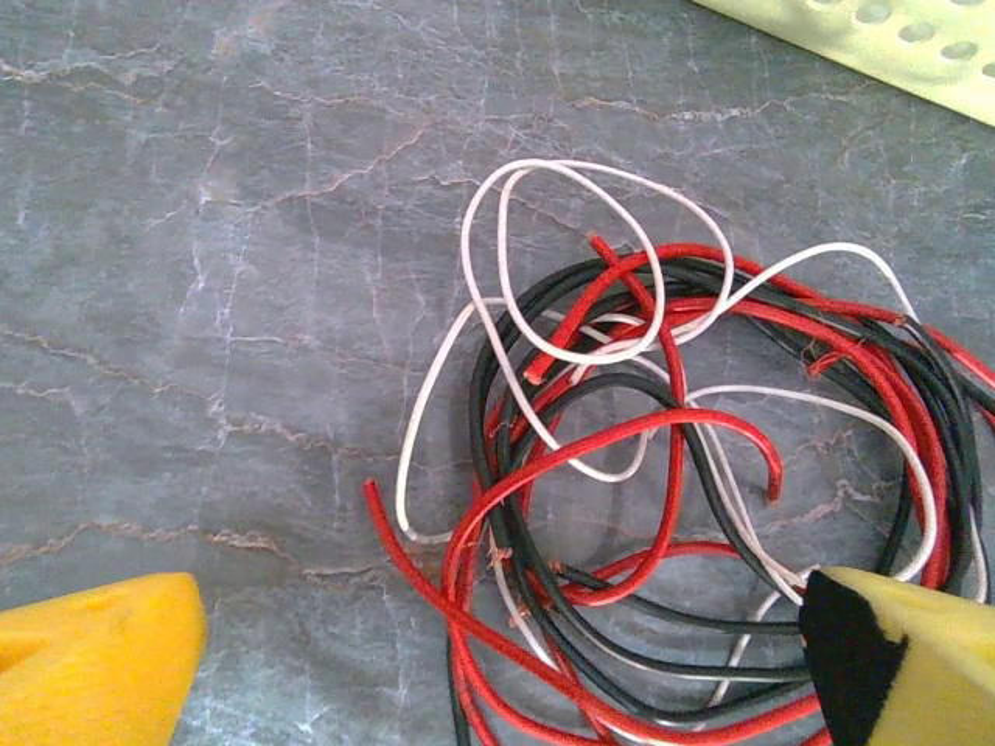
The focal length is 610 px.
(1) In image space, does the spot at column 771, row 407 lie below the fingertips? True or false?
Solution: false
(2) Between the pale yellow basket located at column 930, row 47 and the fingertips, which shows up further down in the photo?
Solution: the fingertips
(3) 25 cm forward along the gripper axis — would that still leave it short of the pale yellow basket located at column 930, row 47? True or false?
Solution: false
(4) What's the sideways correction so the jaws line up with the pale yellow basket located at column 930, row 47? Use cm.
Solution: 12.4 cm to the right
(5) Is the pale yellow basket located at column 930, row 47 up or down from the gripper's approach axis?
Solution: up
